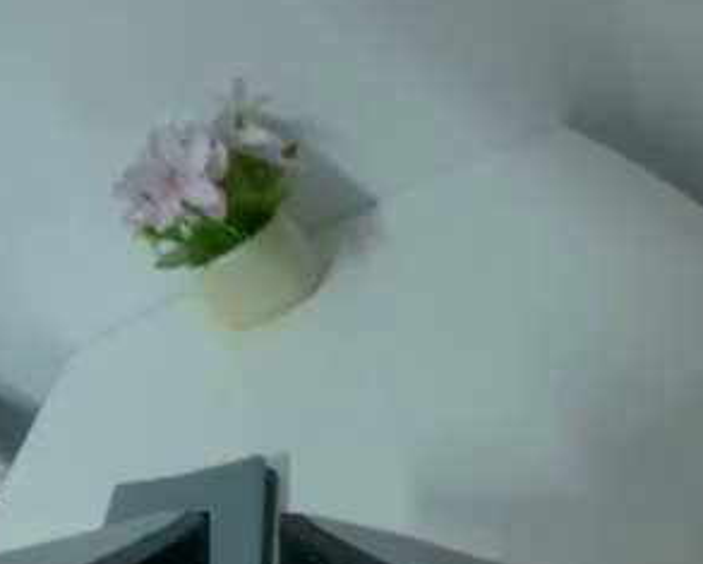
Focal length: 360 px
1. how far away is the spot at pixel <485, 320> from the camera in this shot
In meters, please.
0.254 meters
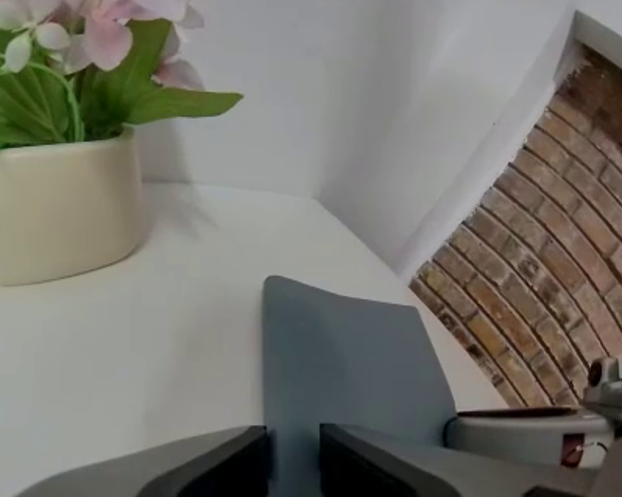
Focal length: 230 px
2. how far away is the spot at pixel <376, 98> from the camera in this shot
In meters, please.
0.371 meters
